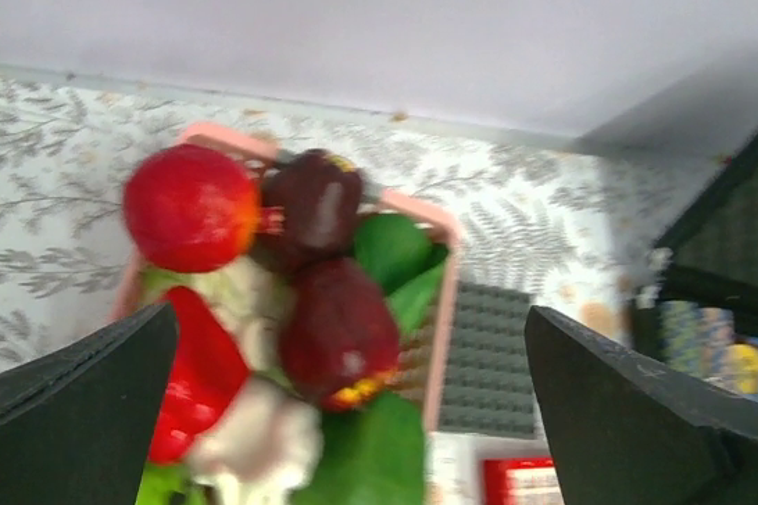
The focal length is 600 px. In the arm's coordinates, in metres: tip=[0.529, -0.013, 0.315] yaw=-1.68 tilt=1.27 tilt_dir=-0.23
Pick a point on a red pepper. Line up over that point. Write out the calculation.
Red pepper: at (208, 371)
Where the gripper would land: (234, 396)
Error right in the image ≈ -0.014 m
Error up in the image ≈ 0.011 m
Image right, in the arm's axes = (cos(yaw), sin(yaw)) = (cos(-1.68), sin(-1.68)) = (-0.109, -0.994)
Image up, in the arm's axes = (-sin(yaw), cos(yaw)) = (0.994, -0.109)
Move = error right × image right + error up × image up = -0.014 × (-0.109, -0.994) + 0.011 × (0.994, -0.109) = (0.012, 0.013) m
New position = tip + move = (0.529, -0.013) + (0.012, 0.013) = (0.541, 0.000) m
Length of the move = √(0.012² + 0.013²) = 0.018 m
Lined up already (within 0.02 m)? 0.018 < 0.02, so yes
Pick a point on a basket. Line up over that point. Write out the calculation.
Basket: at (417, 384)
Where the gripper would land: (234, 396)
Error right in the image ≈ 0.135 m
Error up in the image ≈ 0.024 m
Image right, in the arm's axes = (cos(yaw), sin(yaw)) = (cos(-1.68), sin(-1.68)) = (-0.109, -0.994)
Image up, in the arm's axes = (-sin(yaw), cos(yaw)) = (0.994, -0.109)
Move = error right × image right + error up × image up = 0.135 × (-0.109, -0.994) + 0.024 × (0.994, -0.109) = (0.009, -0.137) m
New position = tip + move = (0.529, -0.013) + (0.009, -0.137) = (0.538, -0.150) m
Length of the move = √(0.009² + (-0.137)²) = 0.137 m
Lined up already (within 0.02 m)? 0.137 ≥ 0.02, so no
